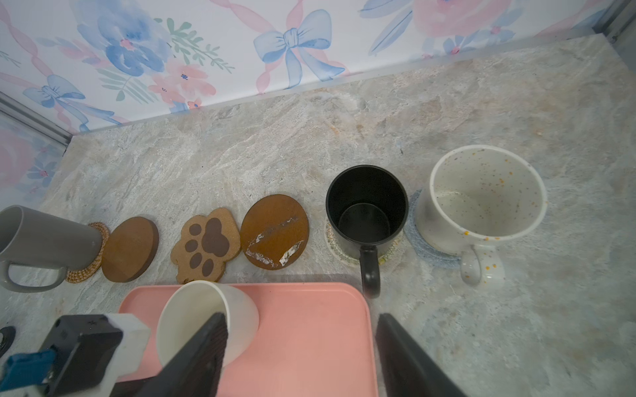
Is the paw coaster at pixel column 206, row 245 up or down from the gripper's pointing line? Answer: Go down.
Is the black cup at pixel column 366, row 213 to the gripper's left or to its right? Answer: From what I can see, right.
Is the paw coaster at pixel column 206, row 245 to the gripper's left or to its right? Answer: From what I can see, left.
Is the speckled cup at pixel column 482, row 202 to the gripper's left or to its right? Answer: From what I can see, right.
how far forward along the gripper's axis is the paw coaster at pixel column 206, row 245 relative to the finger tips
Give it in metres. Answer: 0.239 m along the approach axis.
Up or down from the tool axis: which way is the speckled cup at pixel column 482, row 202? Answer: Move down.
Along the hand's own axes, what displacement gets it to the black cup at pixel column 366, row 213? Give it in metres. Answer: It's 0.087 m to the right, 0.073 m down and 0.215 m forward.
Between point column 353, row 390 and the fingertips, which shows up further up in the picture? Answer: The fingertips are further up in the picture.
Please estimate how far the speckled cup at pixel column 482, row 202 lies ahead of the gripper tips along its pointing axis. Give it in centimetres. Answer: 18.4 cm along the approach axis.
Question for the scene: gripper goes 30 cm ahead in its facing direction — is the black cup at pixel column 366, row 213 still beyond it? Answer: nope
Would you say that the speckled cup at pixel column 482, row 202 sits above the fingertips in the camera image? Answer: Yep.
